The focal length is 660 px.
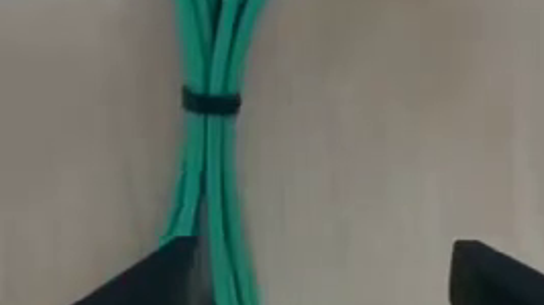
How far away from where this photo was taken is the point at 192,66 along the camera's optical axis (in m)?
0.148

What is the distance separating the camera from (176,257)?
96mm

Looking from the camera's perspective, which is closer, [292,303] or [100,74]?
[100,74]

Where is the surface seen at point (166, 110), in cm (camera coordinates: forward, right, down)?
(15.6, -2.5, -1.0)

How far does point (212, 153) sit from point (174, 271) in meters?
0.067

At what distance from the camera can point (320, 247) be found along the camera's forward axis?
0.565ft

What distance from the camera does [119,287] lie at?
0.275ft

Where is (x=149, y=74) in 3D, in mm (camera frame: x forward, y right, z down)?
(153, -28, -18)

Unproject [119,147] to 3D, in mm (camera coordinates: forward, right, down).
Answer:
(158, -37, -1)

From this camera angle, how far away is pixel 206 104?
15.0cm

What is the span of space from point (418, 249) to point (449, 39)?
56 millimetres

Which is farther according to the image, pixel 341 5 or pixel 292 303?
pixel 292 303

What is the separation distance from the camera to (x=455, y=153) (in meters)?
0.168

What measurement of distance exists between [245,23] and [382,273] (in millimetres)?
77

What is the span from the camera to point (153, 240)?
166 mm

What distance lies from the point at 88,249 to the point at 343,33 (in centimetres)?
8.2

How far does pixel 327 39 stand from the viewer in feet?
0.509

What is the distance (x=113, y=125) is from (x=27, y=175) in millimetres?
24

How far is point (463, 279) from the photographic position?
0.101m

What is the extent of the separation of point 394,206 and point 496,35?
0.161 feet
